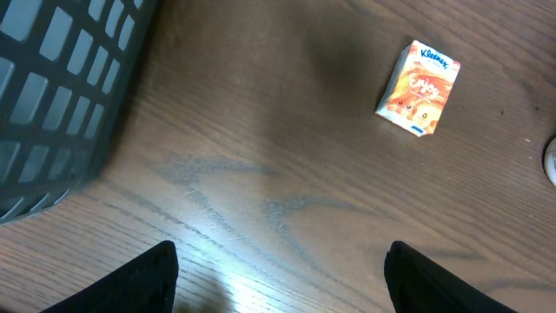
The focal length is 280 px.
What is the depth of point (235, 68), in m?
0.271
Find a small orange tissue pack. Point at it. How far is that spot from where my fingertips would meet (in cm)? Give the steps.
Where the fingertips would meet: pixel (277, 257), depth ≈ 9.5 cm
Small orange tissue pack: pixel (413, 100), depth ≈ 24.8 cm
Forward = object depth - fingertip depth = 24.8 - 9.5 = 15.3 cm
Right of the fingertips ≈ 11.9 cm
Down from the fingertips ≈ -8.4 cm
Distance = √(forward² + right² + down²) = √(15.3² + 11.9² + (-8.4)²) = 21.1 cm
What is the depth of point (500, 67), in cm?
28.9
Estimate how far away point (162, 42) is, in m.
0.268
